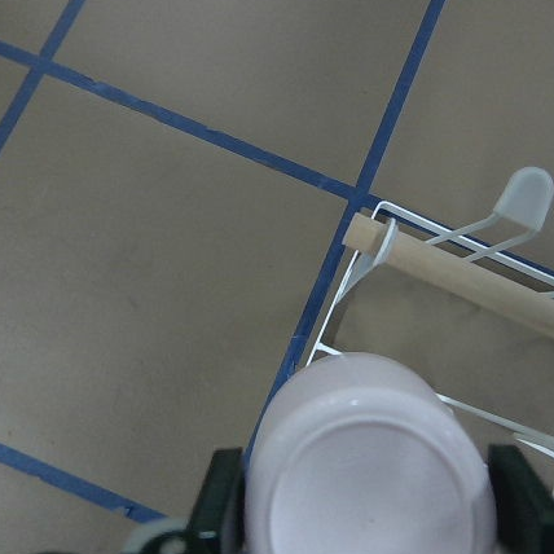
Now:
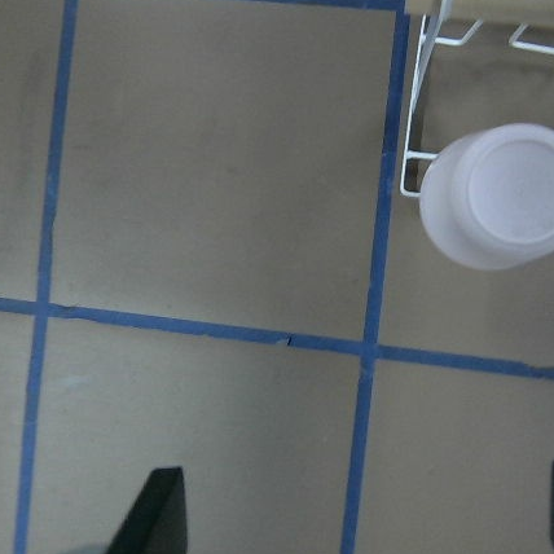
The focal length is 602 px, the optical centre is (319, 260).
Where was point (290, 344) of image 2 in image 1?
[128, 516]
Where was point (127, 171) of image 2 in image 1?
[20, 270]
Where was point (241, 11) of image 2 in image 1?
[198, 150]
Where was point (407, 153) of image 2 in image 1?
[318, 344]
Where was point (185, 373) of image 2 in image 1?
out of view
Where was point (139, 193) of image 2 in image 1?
[24, 297]
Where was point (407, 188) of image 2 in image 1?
hidden
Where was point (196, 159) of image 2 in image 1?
[98, 281]
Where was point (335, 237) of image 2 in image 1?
[218, 409]
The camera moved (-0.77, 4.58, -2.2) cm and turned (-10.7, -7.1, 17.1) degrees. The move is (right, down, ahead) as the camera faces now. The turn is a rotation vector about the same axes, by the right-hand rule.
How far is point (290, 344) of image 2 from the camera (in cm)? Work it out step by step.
Match in image 1: (128, 516)
Lens distortion: small
With the camera's turn undone = (128, 516) rotated by (10.7, 7.1, -17.1) degrees = (276, 418)
Parallax in y = 418 - 344 = 74 px
Pixels from centre = 418 - 260 = 158 px
Depth = (focal length * move down - pixels from centre * move ahead) / parallax = (602 * 4.58 - 158 * (-2.2)) / 74 = (2757.16 - (-347.6)) / 74 = 3104.76 / 74 = 42.0 cm
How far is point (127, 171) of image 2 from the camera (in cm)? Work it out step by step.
Match in image 1: (20, 270)
Lens distortion: small
With the camera's turn undone = (20, 270) rotated by (10.7, 7.1, -17.1) degrees = (106, 234)
Parallax in y = 234 - 171 = 63 px
Pixels from centre = 234 - 260 = -26 px
Depth = (focal length * move down - pixels from centre * move ahead) / parallax = (602 * 4.58 - (-26) * (-2.2)) / 63 = (2757.16 - 57.2) / 63 = 2699.96 / 63 = 42.9 cm
